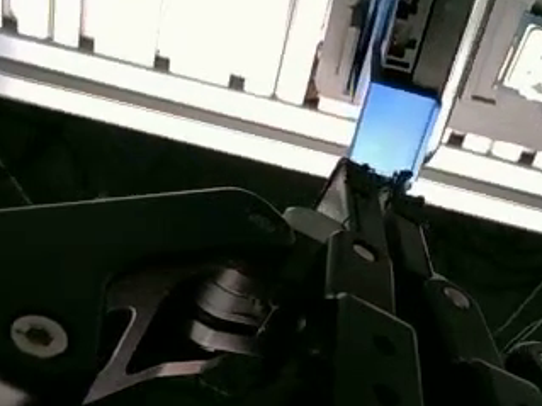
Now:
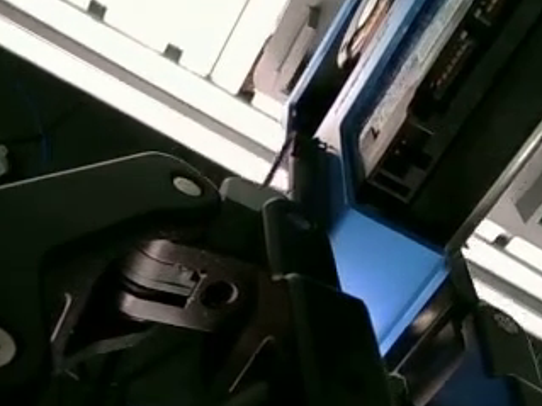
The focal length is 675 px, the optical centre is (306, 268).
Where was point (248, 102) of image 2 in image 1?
[315, 108]
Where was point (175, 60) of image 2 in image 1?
[240, 88]
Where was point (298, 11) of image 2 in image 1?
[340, 14]
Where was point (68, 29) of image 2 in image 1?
[139, 87]
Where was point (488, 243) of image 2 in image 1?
out of view
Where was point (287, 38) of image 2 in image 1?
[337, 41]
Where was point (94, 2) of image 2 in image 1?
[158, 57]
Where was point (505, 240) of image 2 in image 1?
out of view
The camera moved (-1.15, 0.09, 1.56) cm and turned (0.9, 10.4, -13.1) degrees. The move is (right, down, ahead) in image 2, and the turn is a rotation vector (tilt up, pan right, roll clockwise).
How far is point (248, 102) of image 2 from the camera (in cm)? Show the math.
Match in image 1: (315, 108)
Lens distortion: small
With the camera's turn undone = (315, 108) rotated by (-0.9, -10.4, 13.1) degrees = (228, 110)
Parallax in x = 228 - 248 = -20 px
Pixels from centre = 228 - 306 = -78 px
Depth = (focal length · move right - pixels from centre · move ahead) / parallax = (675 · (-1.15) - (-78) · 1.56) / (-20) = (-776.25 - (-121.68)) / (-20) = -654.57 / (-20) = 32.7 cm
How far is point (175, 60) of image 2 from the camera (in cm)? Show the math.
Match in image 1: (240, 88)
Lens distortion: small
With the camera's turn undone = (240, 88) rotated by (-0.9, -10.4, 13.1) degrees = (158, 69)
Parallax in x = 158 - 175 = -17 px
Pixels from centre = 158 - 306 = -148 px
Depth = (focal length · move right - pixels from centre · move ahead) / parallax = (675 · (-1.15) - (-148) · 1.56) / (-17) = (-776.25 - (-230.88)) / (-17) = -545.37 / (-17) = 32.1 cm
